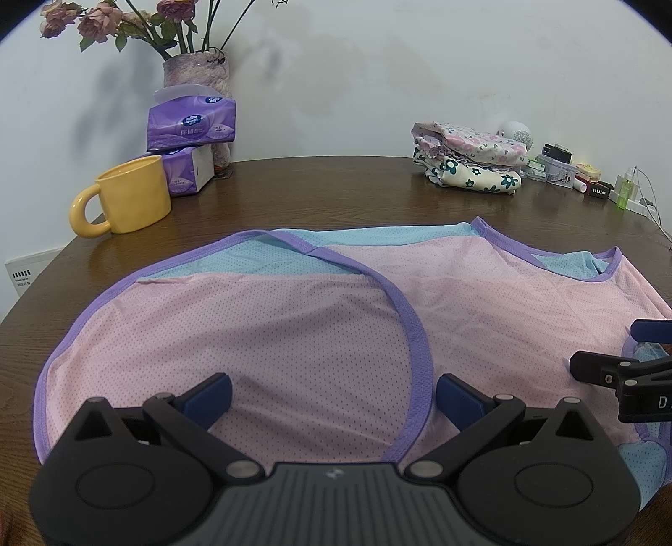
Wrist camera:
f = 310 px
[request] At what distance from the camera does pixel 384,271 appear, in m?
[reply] about 0.241m
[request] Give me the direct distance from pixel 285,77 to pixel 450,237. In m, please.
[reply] about 0.499m
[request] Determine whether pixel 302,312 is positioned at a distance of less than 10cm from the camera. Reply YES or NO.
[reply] NO
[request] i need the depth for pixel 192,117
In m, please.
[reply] about 0.350m
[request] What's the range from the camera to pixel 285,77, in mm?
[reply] about 507mm
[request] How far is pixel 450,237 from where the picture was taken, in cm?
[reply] about 28.6cm
